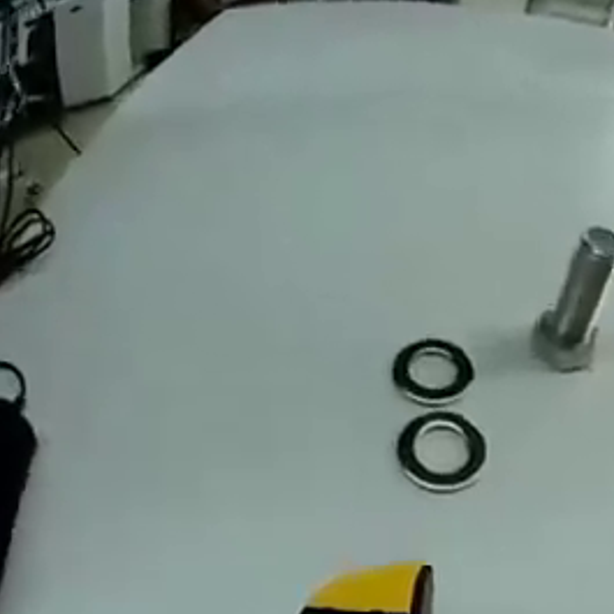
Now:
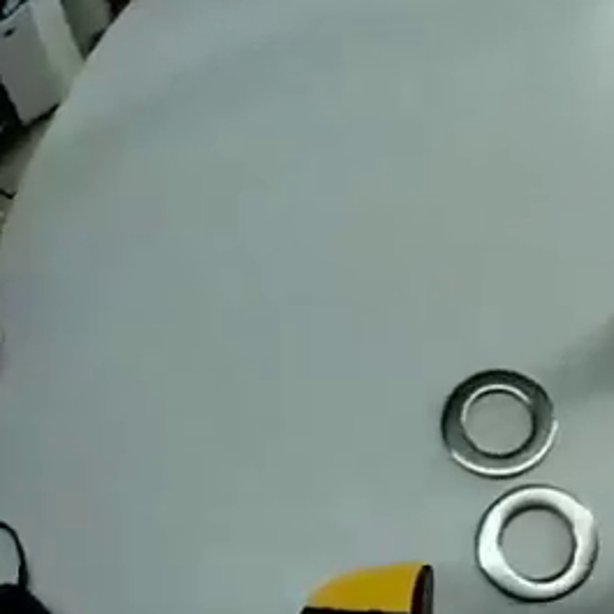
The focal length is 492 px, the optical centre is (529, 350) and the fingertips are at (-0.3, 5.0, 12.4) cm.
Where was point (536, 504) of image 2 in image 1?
[448, 425]
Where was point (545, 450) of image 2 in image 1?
[463, 394]
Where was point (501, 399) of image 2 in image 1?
[437, 358]
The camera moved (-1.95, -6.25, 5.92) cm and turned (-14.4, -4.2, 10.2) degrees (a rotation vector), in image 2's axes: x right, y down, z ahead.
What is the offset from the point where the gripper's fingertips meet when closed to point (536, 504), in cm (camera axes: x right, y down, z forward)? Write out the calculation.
In image 1: (448, 425)
Lens distortion: small
Corrected for the turn = (448, 425) rotated by (14.4, 4.2, -10.2) degrees = (489, 311)
Shift in y = 311 − 504 = -193 px
Pixels from centre = 311 − 350 = -39 px
Depth = (focal length × move down − pixels from centre × move ahead) / shift = (492 × (-6.25) − (-39) × 5.92) / (-193) = (-3075 − (-230.88)) / (-193) = -2844.12 / (-193) = 14.7 cm
Right of the camera ≈ 0.2 cm
Down from the camera ≈ 4.8 cm
From the fingertips = (right, down, depth) − fingertips = (0.2, 4.8, 14.7) − (-0.3, 5.0, 12.4) = (0.5, -0.2, 2.3) cm
Between the fingers? no
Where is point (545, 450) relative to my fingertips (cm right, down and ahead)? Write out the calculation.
In image 1: (463, 394)
Lens distortion: small
Corrected for the turn = (463, 394) rotated by (14.4, 4.2, -10.2) degrees = (497, 278)
Shift in y = 278 − 450 = -172 px
Pixels from centre = 278 − 350 = -72 px
Depth = (focal length × move down − pixels from centre × move ahead) / shift = (492 × (-6.25) − (-72) × 5.92) / (-172) = (-3075 − (-426.24)) / (-172) = -2648.76 / (-172) = 15.4 cm
Right of the camera = (x − centre x) × depth / focal length = (545 − 529) × 15.4 / 492 = 0.5 cm
Down from the camera = (y − centre y) × depth / focal length = (450 − 350) × 15.4 / 492 = 3.1 cm
From the fingertips = (right, down, depth) − fingertips = (0.5, 3.1, 15.4) − (-0.3, 5.0, 12.4) = (0.8, -1.9, 3.0) cm
Between the fingers? no
